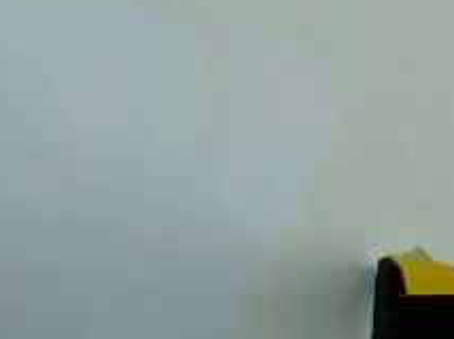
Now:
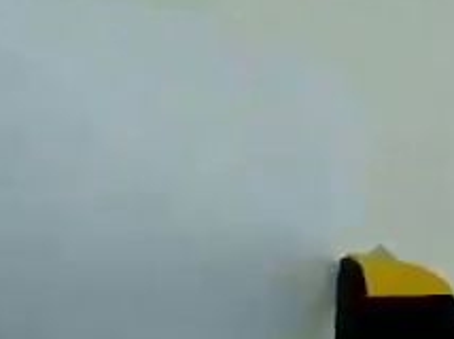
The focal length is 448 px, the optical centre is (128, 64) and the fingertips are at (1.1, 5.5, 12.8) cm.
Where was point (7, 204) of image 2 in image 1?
out of view
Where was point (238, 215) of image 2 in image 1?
[207, 198]
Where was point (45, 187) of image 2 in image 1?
[8, 174]
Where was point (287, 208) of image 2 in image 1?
[258, 191]
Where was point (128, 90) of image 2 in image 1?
[87, 68]
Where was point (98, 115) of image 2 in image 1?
[58, 96]
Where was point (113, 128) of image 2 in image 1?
[74, 109]
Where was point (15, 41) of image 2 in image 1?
out of view
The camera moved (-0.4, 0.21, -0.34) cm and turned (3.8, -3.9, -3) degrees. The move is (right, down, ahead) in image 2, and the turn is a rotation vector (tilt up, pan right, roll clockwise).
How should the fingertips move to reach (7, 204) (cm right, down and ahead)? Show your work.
In image 1: out of view, so can't triangulate
Depth by eye: about 13.9 cm
Right of the camera: about -4.0 cm
Down from the camera: about 4.6 cm
From the fingertips = (right, down, depth) - fingertips = (-4.0, 4.6, 13.9) - (1.1, 5.5, 12.8) = (-5.1, -0.9, 1.1) cm
Would closing now pinch that exact spot? no
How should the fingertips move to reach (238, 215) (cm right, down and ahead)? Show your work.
In image 1: (207, 198)
Lens distortion: too large to triangulate
Depth by eye: about 13.5 cm
Right of the camera: about 3.5 cm
Down from the camera: about 4.9 cm
From the fingertips = (right, down, depth) - fingertips = (3.5, 4.9, 13.5) - (1.1, 5.5, 12.8) = (2.4, -0.6, 0.7) cm
Would closing now pinch that exact spot? maybe
